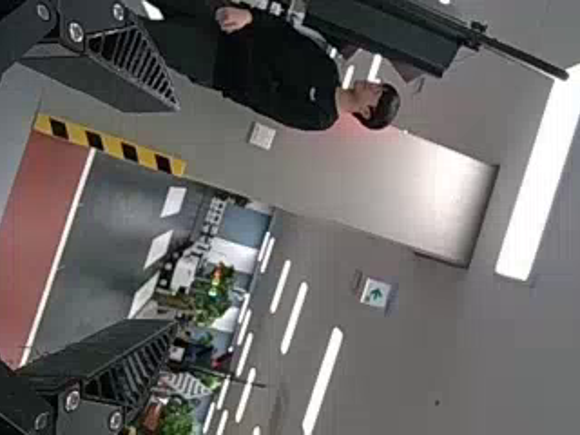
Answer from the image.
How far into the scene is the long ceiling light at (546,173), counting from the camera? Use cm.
The camera is 201.5 cm from the long ceiling light at (546,173).
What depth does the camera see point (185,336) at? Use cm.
Depth: 958.4 cm.
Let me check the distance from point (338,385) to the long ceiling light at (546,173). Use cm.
My estimate is 301.3 cm.
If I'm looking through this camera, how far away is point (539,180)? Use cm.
Depth: 205.9 cm.
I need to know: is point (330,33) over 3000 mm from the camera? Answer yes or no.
no
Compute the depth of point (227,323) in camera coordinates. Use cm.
Its depth is about 1059.4 cm.
